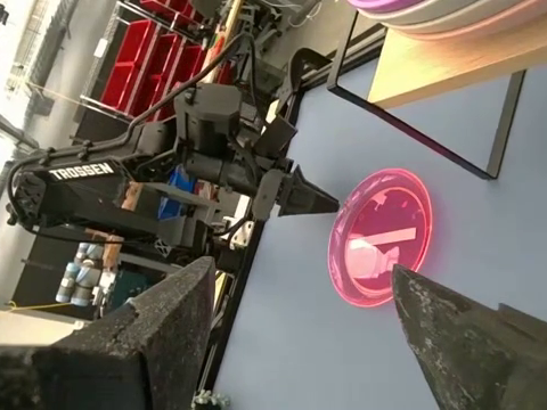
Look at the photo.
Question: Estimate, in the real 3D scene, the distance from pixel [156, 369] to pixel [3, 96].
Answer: Around 447.8cm.

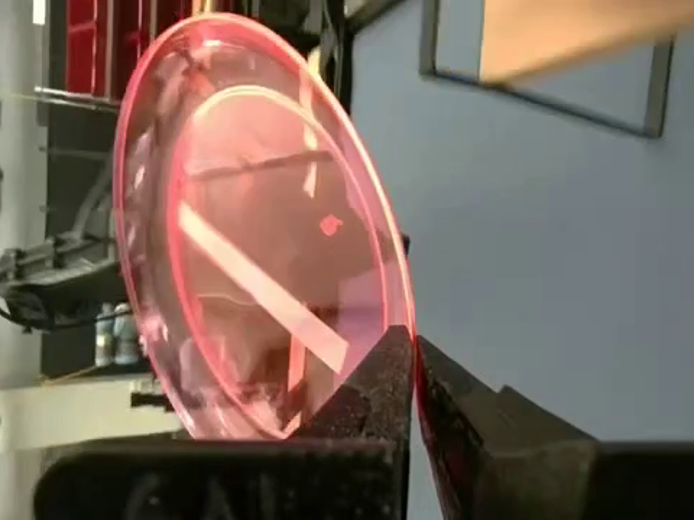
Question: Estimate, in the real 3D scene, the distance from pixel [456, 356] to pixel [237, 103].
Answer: Around 35.8cm.

